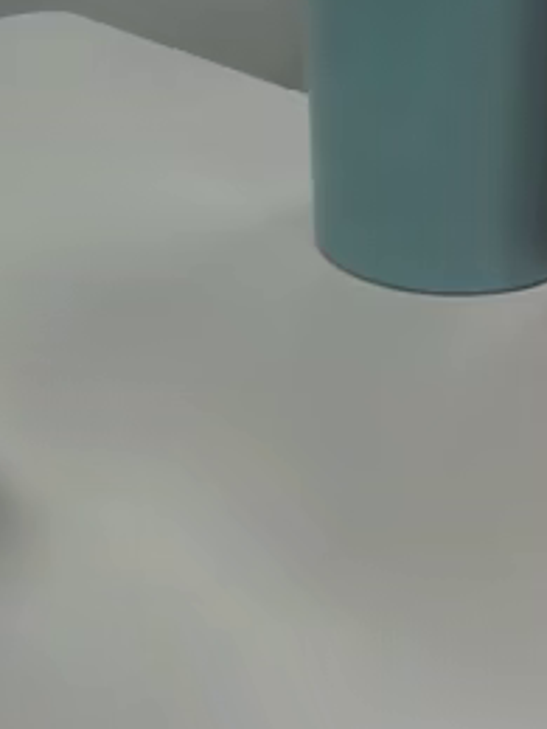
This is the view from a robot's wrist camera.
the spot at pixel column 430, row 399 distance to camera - 47.4 cm
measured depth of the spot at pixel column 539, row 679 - 34.3 cm
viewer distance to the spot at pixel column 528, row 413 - 46.3 cm
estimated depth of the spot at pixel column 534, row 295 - 55.0 cm
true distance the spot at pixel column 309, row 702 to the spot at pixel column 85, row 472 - 14.4 cm
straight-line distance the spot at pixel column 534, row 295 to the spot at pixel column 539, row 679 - 25.0 cm
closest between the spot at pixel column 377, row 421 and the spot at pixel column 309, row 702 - the spot at pixel column 309, row 702
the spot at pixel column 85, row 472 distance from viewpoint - 43.9 cm
